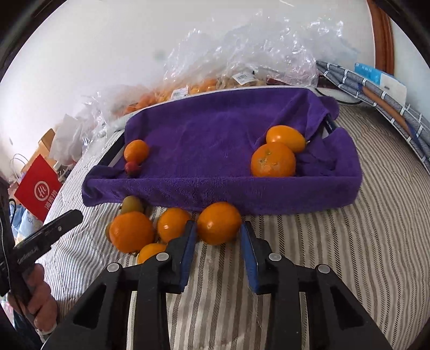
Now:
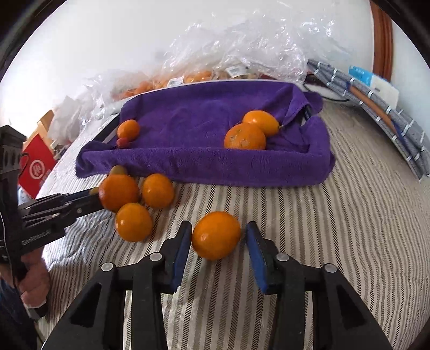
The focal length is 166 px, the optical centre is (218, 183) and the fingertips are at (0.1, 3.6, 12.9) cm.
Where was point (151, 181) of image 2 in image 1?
[170, 217]
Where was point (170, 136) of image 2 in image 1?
[183, 156]
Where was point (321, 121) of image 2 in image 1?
[346, 133]
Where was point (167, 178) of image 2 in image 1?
[191, 213]
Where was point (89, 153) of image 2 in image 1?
[96, 181]
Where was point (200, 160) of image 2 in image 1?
[228, 191]
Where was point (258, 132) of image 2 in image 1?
[289, 153]
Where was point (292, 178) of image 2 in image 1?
[327, 202]
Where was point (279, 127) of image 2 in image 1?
[306, 143]
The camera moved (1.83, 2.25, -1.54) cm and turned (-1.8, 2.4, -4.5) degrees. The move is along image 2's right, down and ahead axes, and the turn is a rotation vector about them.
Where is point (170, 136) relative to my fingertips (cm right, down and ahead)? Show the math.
Same point in image 1: (183, 156)
Lens distortion: too large to triangulate
Depth by eye ≈ 22.3 cm
Right of the camera ≈ -6.8 cm
Down from the camera ≈ -6.7 cm
From the fingertips = (right, down, depth) − fingertips = (-6.8, -6.7, 22.3) − (0.1, 3.6, 12.9) = (-6.9, -10.3, 9.4) cm
Would closing now pinch that exact spot? no
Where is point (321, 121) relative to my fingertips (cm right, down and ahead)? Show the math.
Same point in image 1: (346, 133)
Lens distortion: too large to triangulate
Depth by eye ≈ 14.8 cm
Right of the camera ≈ 11.4 cm
Down from the camera ≈ -6.8 cm
From the fingertips = (right, down, depth) − fingertips = (11.4, -6.8, 14.8) − (0.1, 3.6, 12.9) = (11.3, -10.4, 1.9) cm
Would closing now pinch that exact spot? no
